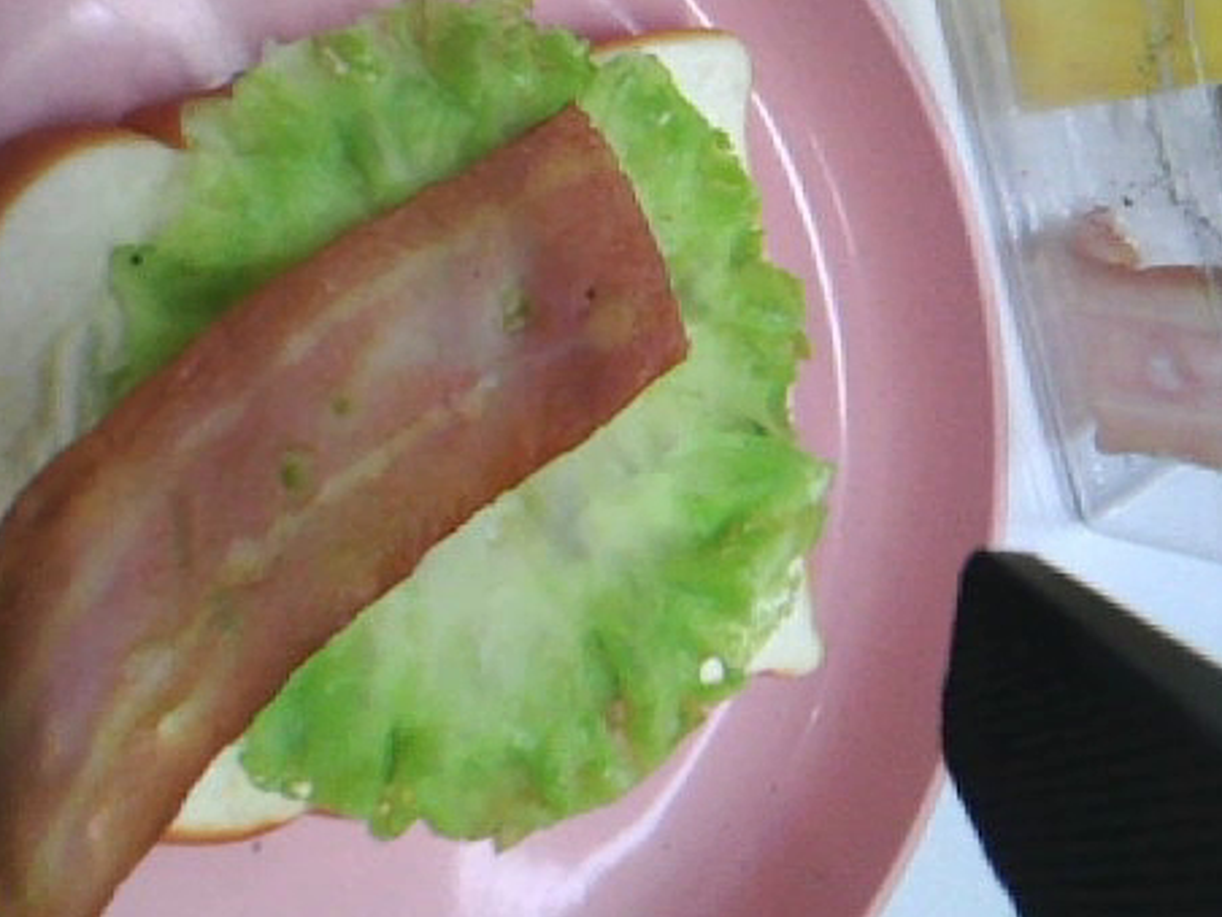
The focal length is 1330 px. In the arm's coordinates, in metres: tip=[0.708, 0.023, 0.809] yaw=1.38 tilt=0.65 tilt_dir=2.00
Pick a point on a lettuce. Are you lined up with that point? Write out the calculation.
Lettuce: at (563, 637)
Where the gripper would land if lowered straight down: (310, 594)
Error right in the image ≈ 0.053 m
Error up in the image ≈ -0.016 m
Image right, in the arm's axes = (cos(yaw), sin(yaw)) = (cos(1.38), sin(1.38)) = (0.190, 0.982)
Image up, in the arm's axes = (-sin(yaw), cos(yaw)) = (-0.982, 0.190)
Move = error right × image right + error up × image up = 0.053 × (0.190, 0.982) + (-0.016) × (-0.982, 0.190) = (0.026, 0.049) m
Target = tip + move = (0.708, 0.023) + (0.026, 0.049) = (0.734, 0.072) m
Distance to move = √(0.026² + 0.049²) = 0.055 m
Lined up (within 0.02 m)? 0.055 ≥ 0.02, so no
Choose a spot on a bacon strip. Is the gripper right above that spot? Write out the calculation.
Bacon strip: at (469, 331)
Where the gripper would land if lowered straight down: (310, 594)
Error right in the image ≈ 0.030 m
Error up in the image ≈ 0.028 m
Image right, in the arm's axes = (cos(yaw), sin(yaw)) = (cos(1.38), sin(1.38)) = (0.190, 0.982)
Image up, in the arm's axes = (-sin(yaw), cos(yaw)) = (-0.982, 0.190)
Move = error right × image right + error up × image up = 0.030 × (0.190, 0.982) + 0.028 × (-0.982, 0.190) = (-0.022, 0.035) m
Target = tip + move = (0.708, 0.023) + (-0.022, 0.035) = (0.686, 0.058) m
Distance to move = √((-0.022)² + 0.035²) = 0.041 m
Lined up (within 0.02 m)? 0.041 ≥ 0.02, so no
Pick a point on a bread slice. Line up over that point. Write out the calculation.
Bread slice: at (17, 325)
Where the gripper would land if lowered straight down: (310, 594)
Error right in the image ≈ -0.023 m
Error up in the image ≈ 0.028 m
Image right, in the arm's axes = (cos(yaw), sin(yaw)) = (cos(1.38), sin(1.38)) = (0.190, 0.982)
Image up, in the arm's axes = (-sin(yaw), cos(yaw)) = (-0.982, 0.190)
Move = error right × image right + error up × image up = -0.023 × (0.190, 0.982) + 0.028 × (-0.982, 0.190) = (-0.032, -0.017) m
Target = tip + move = (0.708, 0.023) + (-0.032, -0.017) = (0.676, 0.006) m
Distance to move = √((-0.032)² + (-0.017)²) = 0.036 m
Lined up to begin with (within 0.02 m)? 0.036 ≥ 0.02, so no
